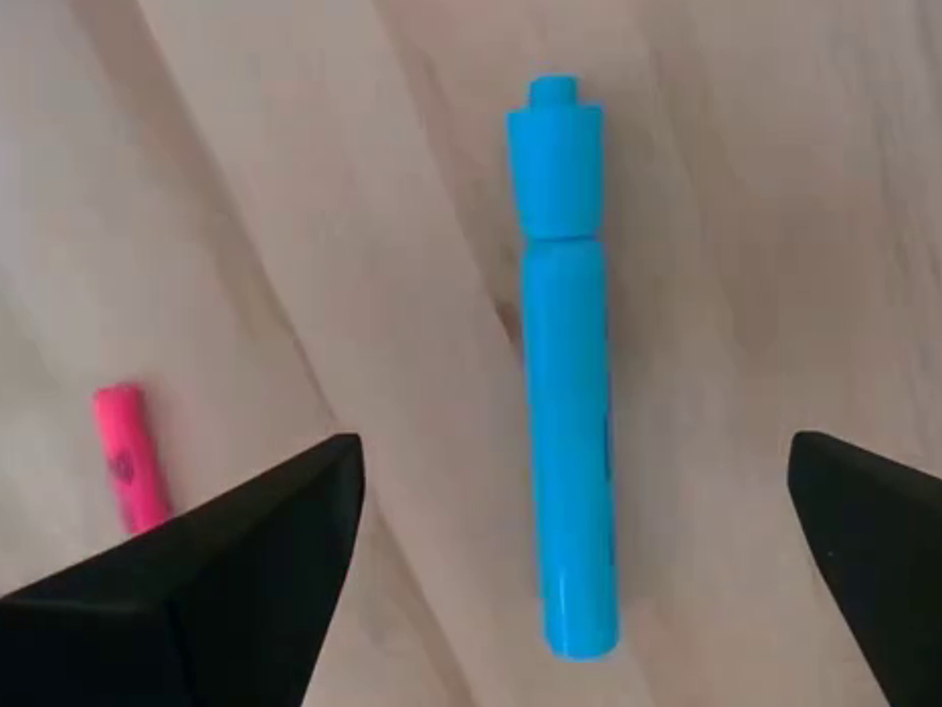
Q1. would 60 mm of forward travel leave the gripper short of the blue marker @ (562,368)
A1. No

